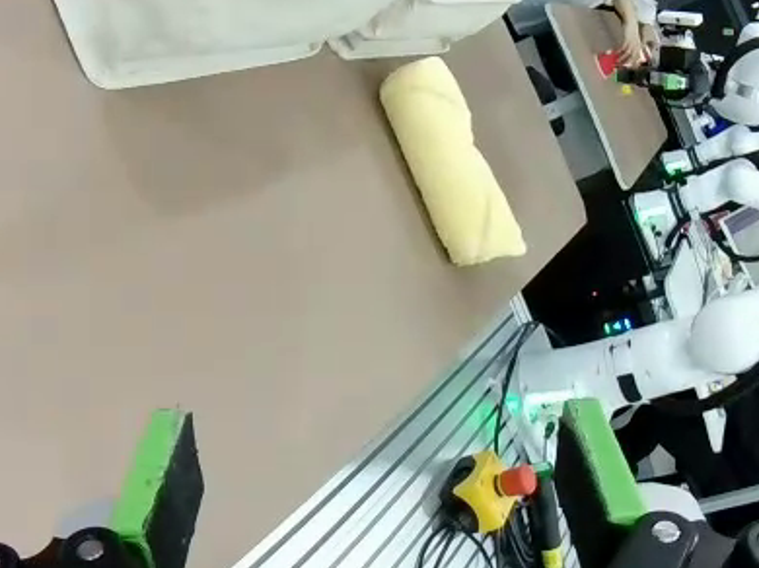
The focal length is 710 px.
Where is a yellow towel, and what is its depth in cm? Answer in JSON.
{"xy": [423, 104], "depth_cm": 68.8}
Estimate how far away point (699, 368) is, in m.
0.909
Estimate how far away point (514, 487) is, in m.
0.813
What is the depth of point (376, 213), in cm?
65.3
